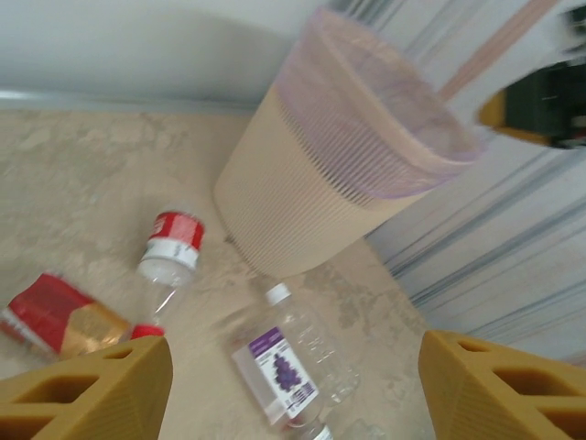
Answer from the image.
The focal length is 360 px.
[request] Now find how far the surface at (317, 423) is from the surface at (562, 87).
[reply] 16.7 inches
[request] Now find how far the surface at (409, 228) is from the surface at (504, 88).
[reply] 18.0 inches
[request] Now find how far the surface at (266, 185) is from the surface at (417, 271).
[reply] 18.5 inches
[request] Distance from camera: which is greater, the surface at (417, 271) or the surface at (562, 87)?
[reply] The surface at (417, 271)
[request] In terms of distance from the camera, by what margin does the surface at (409, 228) exceed the surface at (504, 88)?
[reply] 16.8 inches
[request] Please tell me the depth of the surface at (317, 423) as seen from the camera.
[reply] 16.1 inches
[request] From where this photo was taken, how far away is the surface at (266, 185)?
[reply] 18.1 inches
